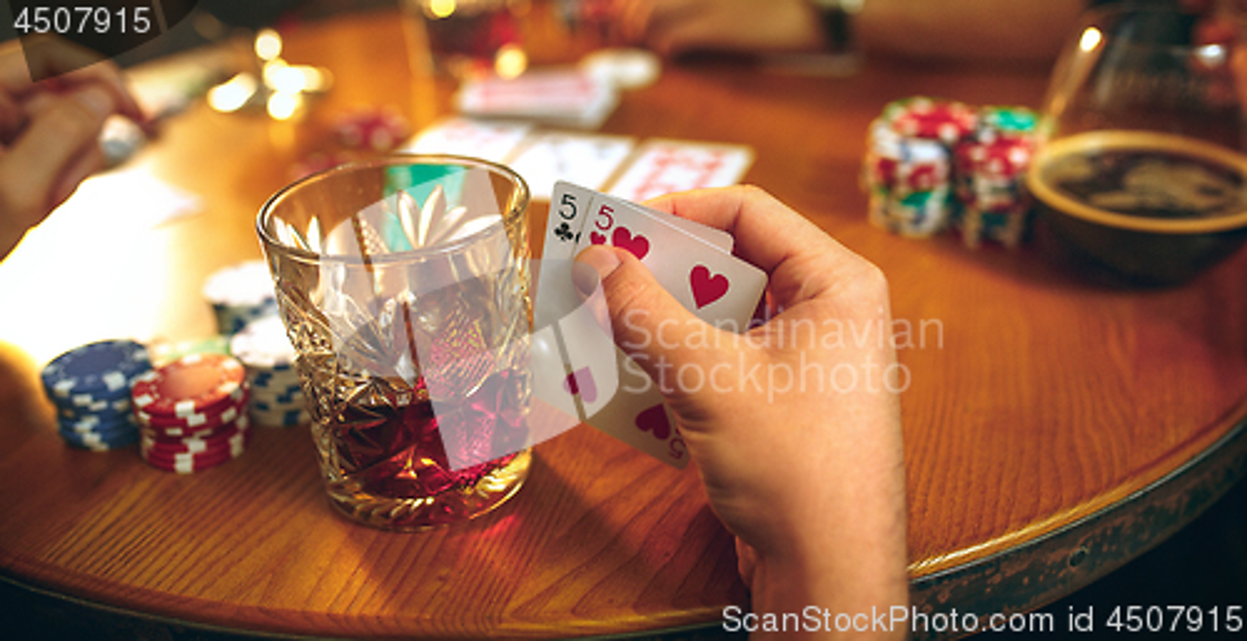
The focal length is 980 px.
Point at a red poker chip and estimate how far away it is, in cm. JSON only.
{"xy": [190, 387], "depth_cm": 32.8}
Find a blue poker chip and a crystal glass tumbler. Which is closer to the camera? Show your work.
Blue poker chip: at (96, 370), depth ~ 33.6 cm
Crystal glass tumbler: at (407, 330), depth ~ 28.3 cm
Depths: 28.3 < 33.6
Closer: crystal glass tumbler
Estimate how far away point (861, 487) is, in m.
0.266
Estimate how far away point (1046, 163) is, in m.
0.453
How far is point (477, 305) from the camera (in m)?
0.289
